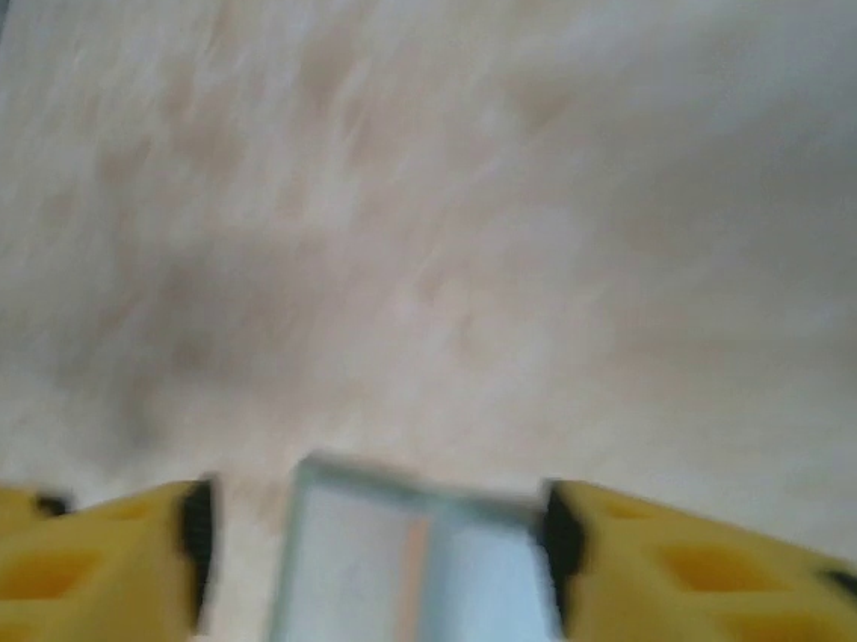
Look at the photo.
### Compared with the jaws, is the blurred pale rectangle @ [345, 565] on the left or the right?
Left

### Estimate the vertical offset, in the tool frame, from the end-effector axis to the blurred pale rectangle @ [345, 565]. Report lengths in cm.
Down: 13.2 cm

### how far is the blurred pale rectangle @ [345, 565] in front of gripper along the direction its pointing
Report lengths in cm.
Approx. 9.7 cm

